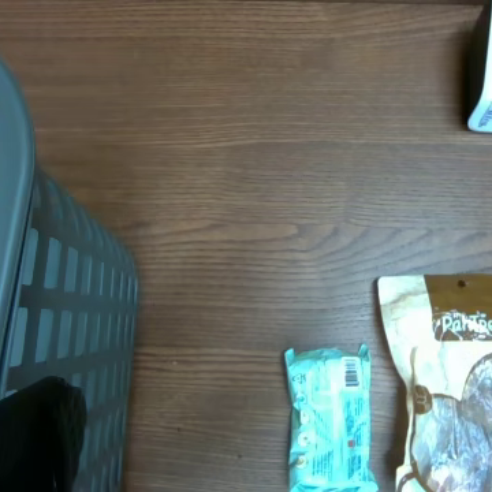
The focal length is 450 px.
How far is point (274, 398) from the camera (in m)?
0.413
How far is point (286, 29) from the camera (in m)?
0.480
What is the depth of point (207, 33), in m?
0.480
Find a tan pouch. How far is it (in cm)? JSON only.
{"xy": [465, 320], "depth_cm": 39.0}
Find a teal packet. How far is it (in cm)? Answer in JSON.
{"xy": [328, 373], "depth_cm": 39.5}
